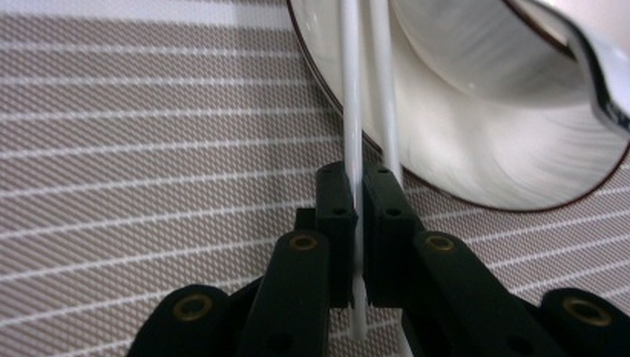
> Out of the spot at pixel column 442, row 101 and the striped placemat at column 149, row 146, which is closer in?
The striped placemat at column 149, row 146 sits closer.
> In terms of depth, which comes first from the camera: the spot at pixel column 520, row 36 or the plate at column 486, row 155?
the spot at pixel column 520, row 36
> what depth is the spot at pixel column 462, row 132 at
Around 15.2 centimeters.
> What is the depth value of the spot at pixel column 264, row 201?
I'd estimate 12.7 centimeters.
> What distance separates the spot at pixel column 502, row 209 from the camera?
11.7 centimeters from the camera.
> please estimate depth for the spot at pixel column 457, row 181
13.4 centimeters from the camera.
